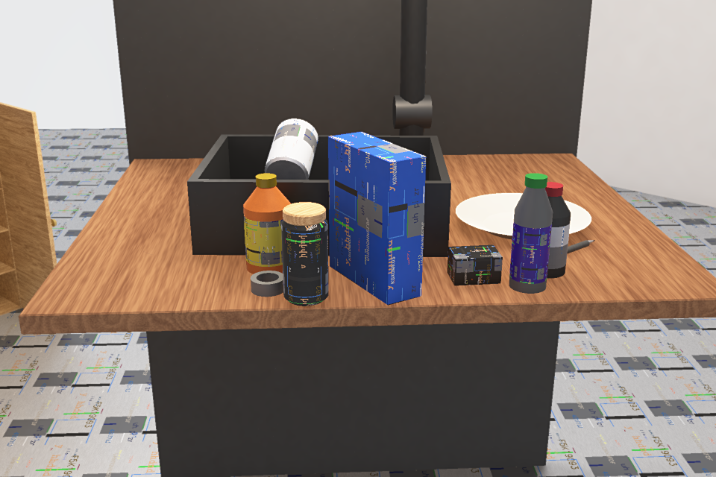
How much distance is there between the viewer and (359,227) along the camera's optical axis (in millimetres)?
1143

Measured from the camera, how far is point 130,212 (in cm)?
147.5

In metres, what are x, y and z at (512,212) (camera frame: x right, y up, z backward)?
(0.276, 0.047, -1.471)

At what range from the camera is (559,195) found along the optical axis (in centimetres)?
117.7

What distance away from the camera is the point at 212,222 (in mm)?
1268

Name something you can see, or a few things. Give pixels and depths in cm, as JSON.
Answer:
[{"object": "jar", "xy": [305, 253], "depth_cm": 108.1}, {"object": "can", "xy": [292, 150], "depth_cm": 134.8}]

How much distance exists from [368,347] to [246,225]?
883 mm

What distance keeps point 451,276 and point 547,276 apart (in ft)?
0.467

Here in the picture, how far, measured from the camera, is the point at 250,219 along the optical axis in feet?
3.892

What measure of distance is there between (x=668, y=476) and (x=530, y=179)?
1.357 meters

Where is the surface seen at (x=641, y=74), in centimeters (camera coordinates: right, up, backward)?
(145.4, 84.1, -421.8)

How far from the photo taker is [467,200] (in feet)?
4.813

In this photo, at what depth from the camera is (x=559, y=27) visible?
5.779 ft

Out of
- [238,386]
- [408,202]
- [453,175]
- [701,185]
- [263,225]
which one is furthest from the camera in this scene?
[701,185]

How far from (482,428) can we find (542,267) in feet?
3.519

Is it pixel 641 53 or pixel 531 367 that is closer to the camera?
pixel 531 367

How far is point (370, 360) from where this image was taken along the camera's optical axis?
2025 millimetres

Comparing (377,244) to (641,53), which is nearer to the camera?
(377,244)
